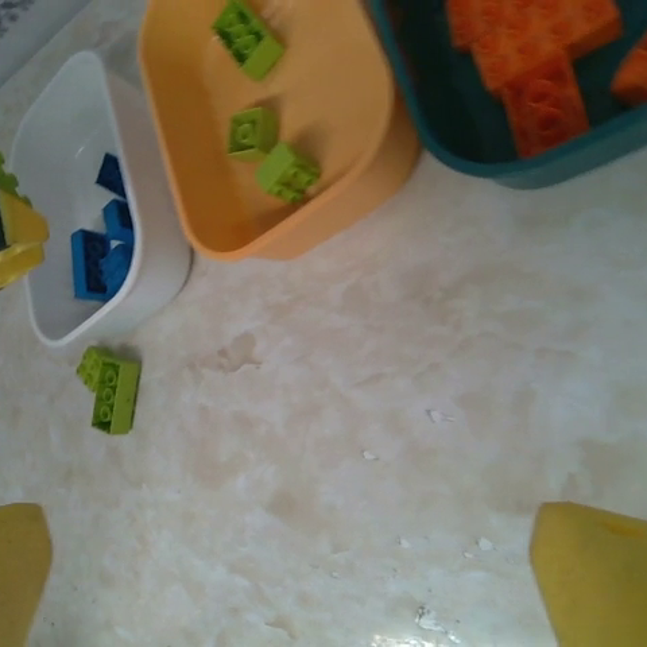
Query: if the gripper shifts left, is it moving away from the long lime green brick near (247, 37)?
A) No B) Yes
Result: A
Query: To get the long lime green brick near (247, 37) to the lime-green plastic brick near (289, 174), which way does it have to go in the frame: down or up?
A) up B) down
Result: B
